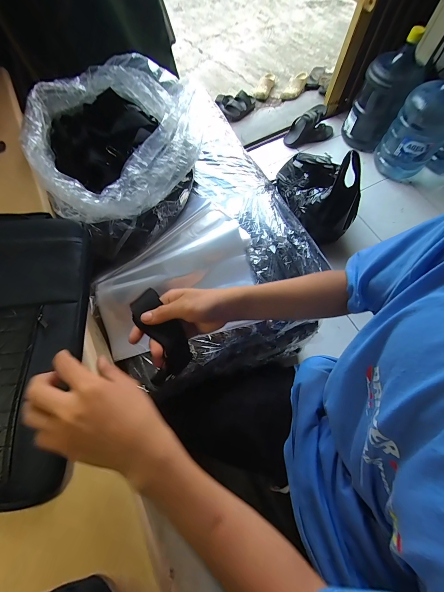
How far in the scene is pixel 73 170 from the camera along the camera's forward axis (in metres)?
0.552

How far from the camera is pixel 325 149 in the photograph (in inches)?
64.47

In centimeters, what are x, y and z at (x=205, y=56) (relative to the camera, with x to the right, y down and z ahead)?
(-14.1, -201.0, 216.5)

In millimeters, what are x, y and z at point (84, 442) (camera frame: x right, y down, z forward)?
(-121, 128, 226)

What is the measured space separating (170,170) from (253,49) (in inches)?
98.06

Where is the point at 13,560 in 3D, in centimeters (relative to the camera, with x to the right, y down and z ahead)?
(-21.4, 27.1, 26.4)

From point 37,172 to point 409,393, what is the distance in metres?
0.585

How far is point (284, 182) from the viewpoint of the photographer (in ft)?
4.128

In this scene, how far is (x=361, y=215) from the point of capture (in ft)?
4.470

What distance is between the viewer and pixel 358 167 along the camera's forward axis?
1.047m

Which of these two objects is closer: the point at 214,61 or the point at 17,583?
the point at 17,583

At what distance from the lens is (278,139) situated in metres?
1.548

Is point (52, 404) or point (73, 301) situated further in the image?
point (73, 301)

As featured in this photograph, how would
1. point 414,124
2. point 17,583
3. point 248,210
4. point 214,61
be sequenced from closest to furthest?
point 17,583
point 248,210
point 414,124
point 214,61

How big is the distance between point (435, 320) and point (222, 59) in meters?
2.750

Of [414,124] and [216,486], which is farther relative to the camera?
[414,124]

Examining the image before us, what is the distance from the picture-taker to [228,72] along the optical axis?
1987mm

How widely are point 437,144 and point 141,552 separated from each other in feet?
5.679

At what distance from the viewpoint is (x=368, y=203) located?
1.385m

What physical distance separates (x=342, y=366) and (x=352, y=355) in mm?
29

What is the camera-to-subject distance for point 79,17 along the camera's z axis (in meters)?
0.687

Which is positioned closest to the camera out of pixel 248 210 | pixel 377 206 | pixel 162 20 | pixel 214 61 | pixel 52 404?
pixel 52 404

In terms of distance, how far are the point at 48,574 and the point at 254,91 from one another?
235.6 centimetres
